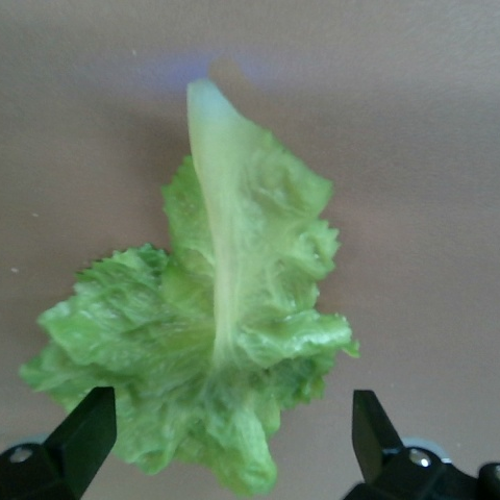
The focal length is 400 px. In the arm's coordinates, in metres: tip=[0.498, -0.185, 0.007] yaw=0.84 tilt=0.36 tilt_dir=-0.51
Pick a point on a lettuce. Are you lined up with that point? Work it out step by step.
Lettuce: at (209, 339)
Spot straight below the gripper: (237, 398)
Offset right in the image ≈ -0.009 m
Offset up in the image ≈ 0.037 m
Image right, in the arm's axes = (cos(yaw), sin(yaw)) = (cos(0.84), sin(0.84)) = (0.667, 0.745)
Image up, in the arm's axes = (-sin(yaw), cos(yaw)) = (-0.745, 0.667)
Move = offset right * image right + offset up * image up = -0.009 * (0.667, 0.745) + 0.037 * (-0.745, 0.667) = (-0.034, 0.018) m
Target = tip + move = (0.498, -0.185) + (-0.034, 0.018) = (0.464, -0.167) m
Length of the move = sqrt((-0.034)^2 + 0.018^2) = 0.038 m
Lined up (within 0.02 m)? 0.038 >= 0.02, so no
